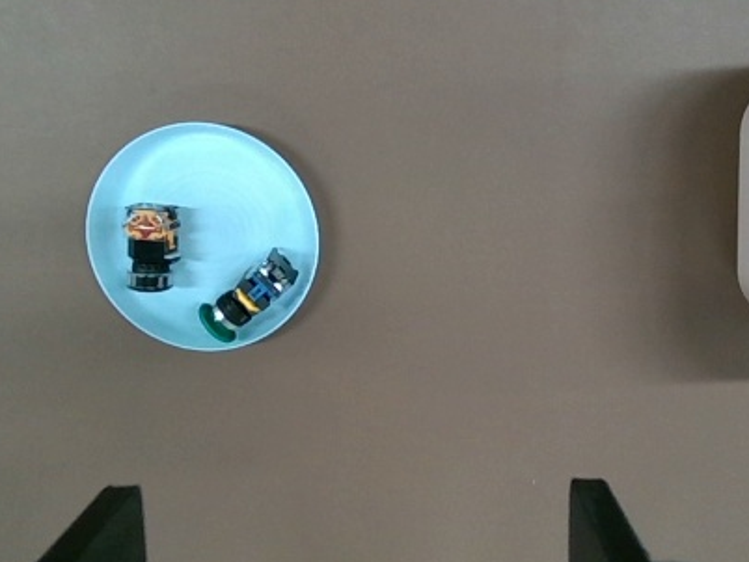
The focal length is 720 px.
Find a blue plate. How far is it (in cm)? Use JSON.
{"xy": [245, 203], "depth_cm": 58.0}
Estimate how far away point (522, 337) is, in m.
0.599
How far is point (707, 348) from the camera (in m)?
0.598
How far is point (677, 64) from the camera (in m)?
0.551
